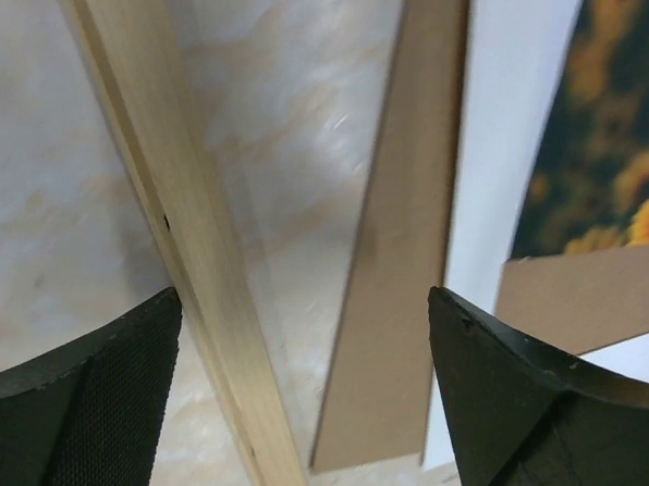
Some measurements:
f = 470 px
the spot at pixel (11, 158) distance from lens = 11.6 centimetres
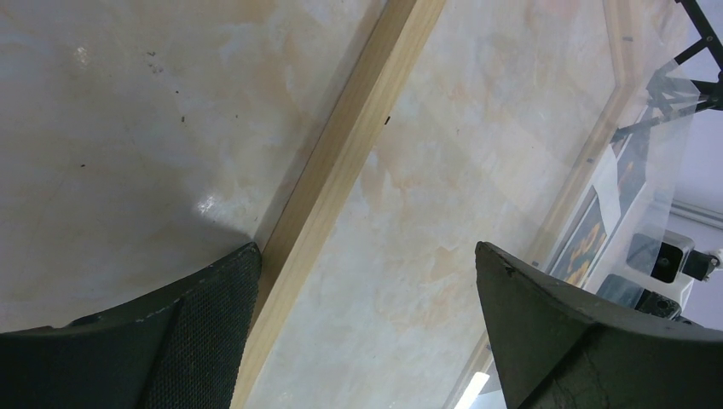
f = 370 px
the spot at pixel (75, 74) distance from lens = 9.3 centimetres
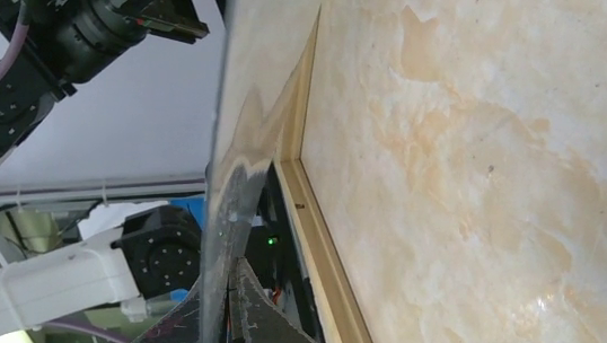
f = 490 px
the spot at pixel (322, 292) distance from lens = 33.0 centimetres
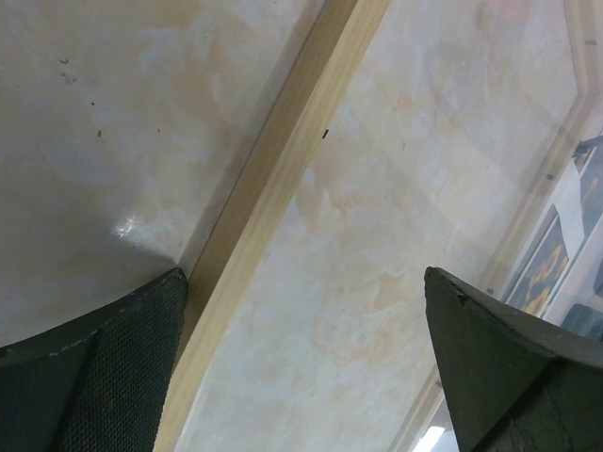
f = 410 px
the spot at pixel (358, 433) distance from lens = 32.9 centimetres
